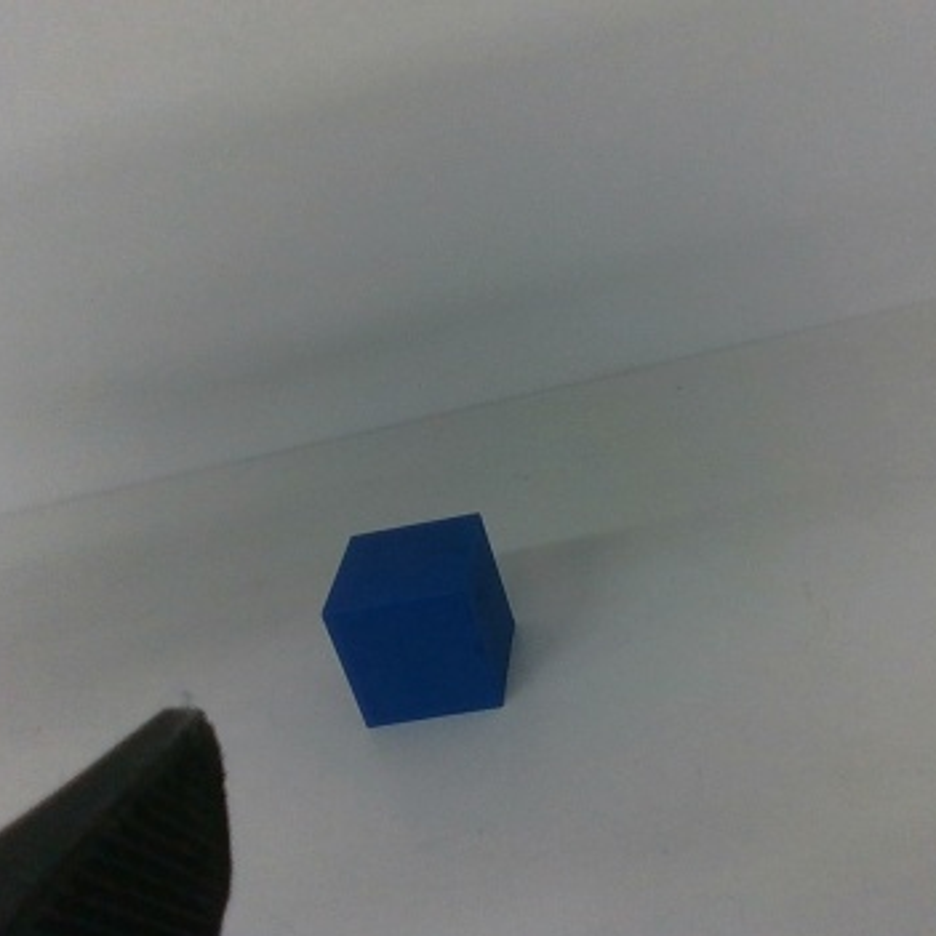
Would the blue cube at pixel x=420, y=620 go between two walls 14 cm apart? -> Yes.
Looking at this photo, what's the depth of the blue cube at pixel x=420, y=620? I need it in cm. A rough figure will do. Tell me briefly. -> Approximately 40 cm.
